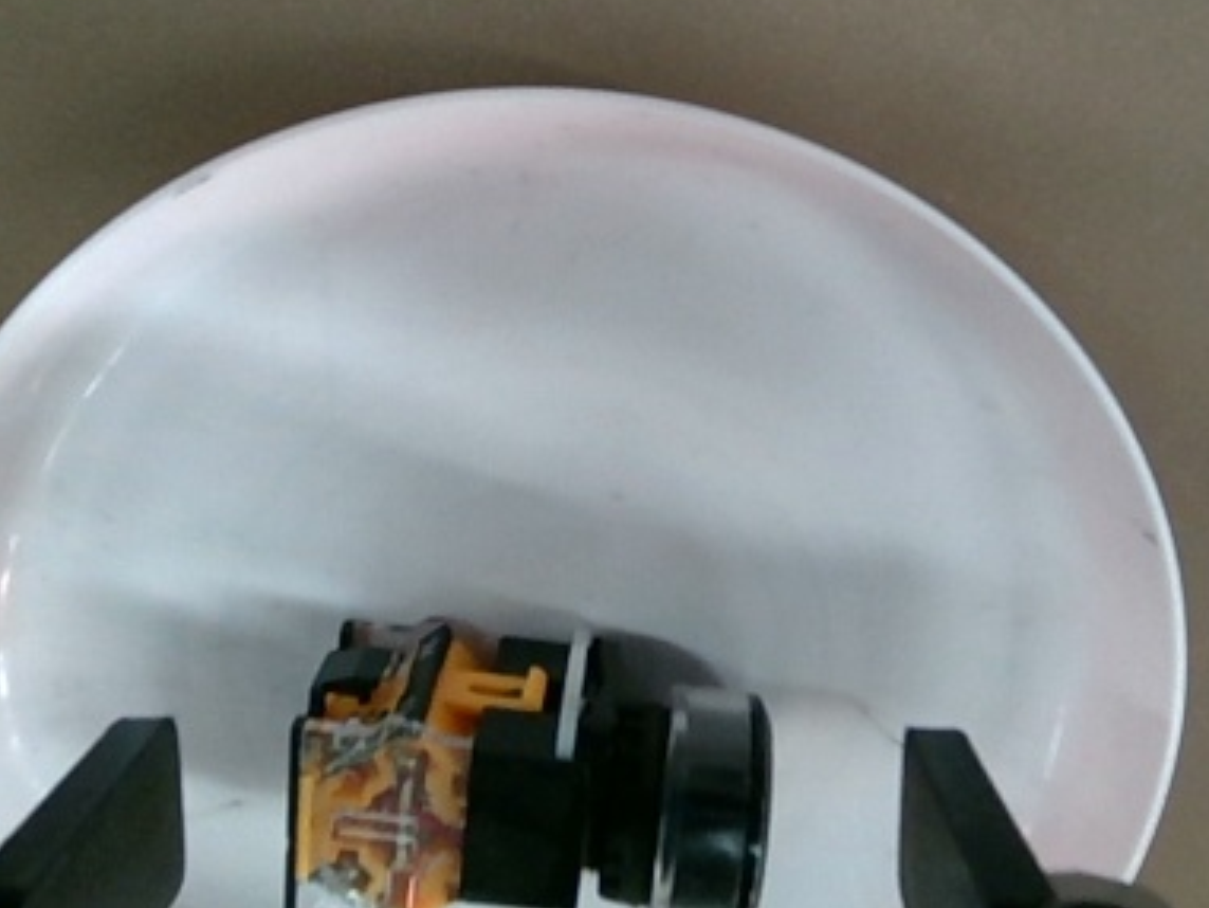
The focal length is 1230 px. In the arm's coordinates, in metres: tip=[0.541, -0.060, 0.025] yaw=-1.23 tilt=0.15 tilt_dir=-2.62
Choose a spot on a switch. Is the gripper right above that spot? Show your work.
Switch: pixel (518, 785)
Where the gripper would land: (551, 738)
Gap right in the picture ≈ -0.005 m
Gap up in the picture ≈ -0.005 m
Picture right, in the arm's axes = (cos(yaw), sin(yaw)) = (cos(-1.23), sin(-1.23)) = (0.334, -0.942)
Picture up, in the arm's axes = (-sin(yaw), cos(yaw)) = (0.942, 0.334)
Move = gap right · picture right + gap up · picture up = -0.005 · (0.334, -0.942) + (-0.005) · (0.942, 0.334) = (-0.006, 0.003) m
Target = tip + move = (0.541, -0.060) + (-0.006, 0.003) = (0.535, -0.057) m
Distance to move = √((-0.006)² + 0.003²) = 0.007 m
Lined up (within 0.02 m)? 0.007 < 0.02, so yes
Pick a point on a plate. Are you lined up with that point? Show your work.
Plate: pixel (563, 147)
Where the gripper would land: (551, 738)
Gap right in the picture ≈ 0.003 m
Gap up in the picture ≈ 0.077 m
Picture right, in the arm's axes = (cos(yaw), sin(yaw)) = (cos(-1.23), sin(-1.23)) = (0.334, -0.942)
Picture up, in the arm's axes = (-sin(yaw), cos(yaw)) = (0.942, 0.334)
Move = gap right · picture right + gap up · picture up = 0.003 · (0.334, -0.942) + 0.077 · (0.942, 0.334) = (0.074, 0.023) m
Target = tip + move = (0.541, -0.060) + (0.074, 0.023) = (0.615, -0.037) m
Distance to move = √(0.074² + 0.023²) = 0.077 m
Lined up (within 0.02 m)? 0.077 ≥ 0.02, so no
